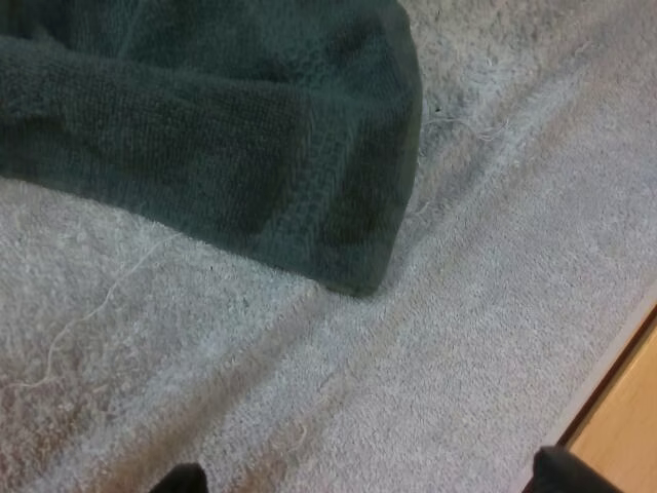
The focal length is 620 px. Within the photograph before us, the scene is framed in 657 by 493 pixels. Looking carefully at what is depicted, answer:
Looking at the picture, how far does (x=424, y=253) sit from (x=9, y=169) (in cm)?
19.1

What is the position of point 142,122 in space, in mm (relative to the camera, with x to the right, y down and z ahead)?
(-85, -58, 269)

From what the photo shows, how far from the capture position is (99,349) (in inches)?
10.43

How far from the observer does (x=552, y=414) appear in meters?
0.313

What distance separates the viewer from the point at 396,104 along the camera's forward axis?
302 millimetres

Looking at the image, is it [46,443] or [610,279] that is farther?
[610,279]

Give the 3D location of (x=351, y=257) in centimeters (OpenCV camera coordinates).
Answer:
(0.5, 0.0, 29.3)

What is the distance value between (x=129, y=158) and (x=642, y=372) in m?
0.274

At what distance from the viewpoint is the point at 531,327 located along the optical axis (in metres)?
0.320

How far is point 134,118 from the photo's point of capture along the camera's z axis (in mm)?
268

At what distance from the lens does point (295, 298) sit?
0.949 ft

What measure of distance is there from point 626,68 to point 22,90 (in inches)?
12.65

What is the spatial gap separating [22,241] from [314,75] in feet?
0.493

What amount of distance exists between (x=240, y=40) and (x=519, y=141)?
0.155 meters

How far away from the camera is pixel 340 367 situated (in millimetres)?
290

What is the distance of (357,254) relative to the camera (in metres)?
0.294

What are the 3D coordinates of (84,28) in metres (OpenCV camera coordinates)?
(-0.116, -0.103, 0.284)

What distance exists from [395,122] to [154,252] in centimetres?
12.7

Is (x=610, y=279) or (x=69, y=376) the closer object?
(x=69, y=376)

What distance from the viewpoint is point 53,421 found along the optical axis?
25.6 cm
